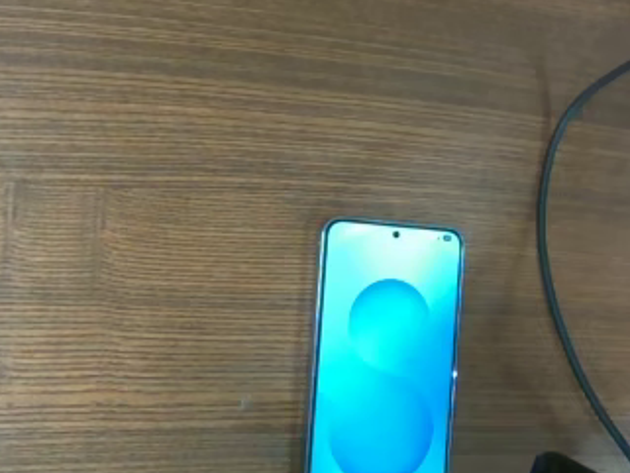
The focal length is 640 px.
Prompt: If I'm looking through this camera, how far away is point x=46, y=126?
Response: It's about 25.5 cm away.

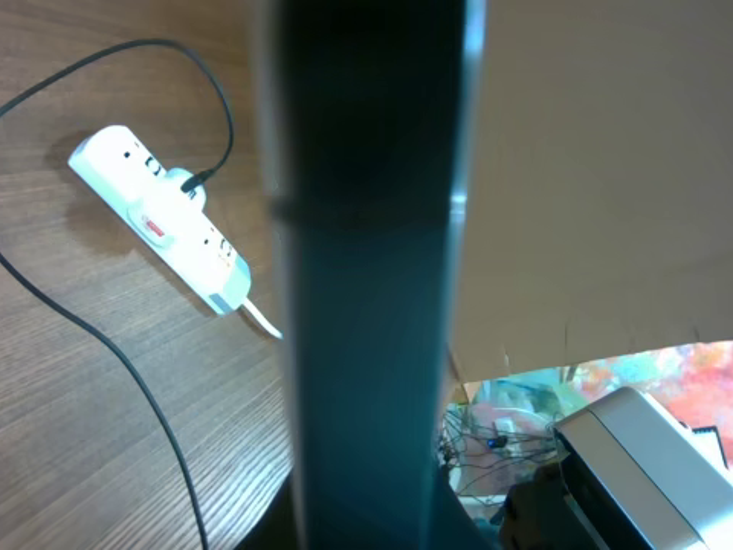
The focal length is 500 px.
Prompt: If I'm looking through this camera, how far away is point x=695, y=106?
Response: It's about 73.3 cm away.

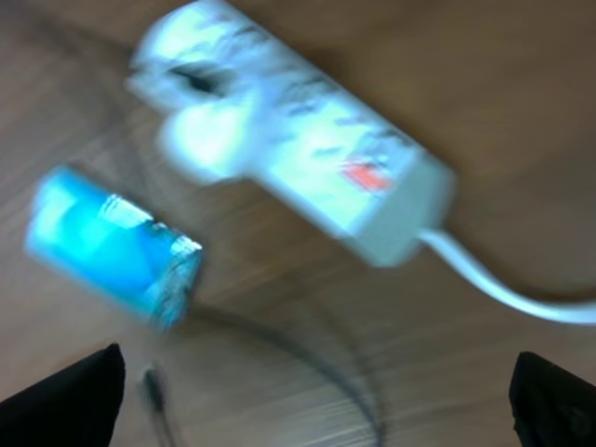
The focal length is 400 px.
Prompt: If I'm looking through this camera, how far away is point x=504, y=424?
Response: It's about 24.3 cm away.

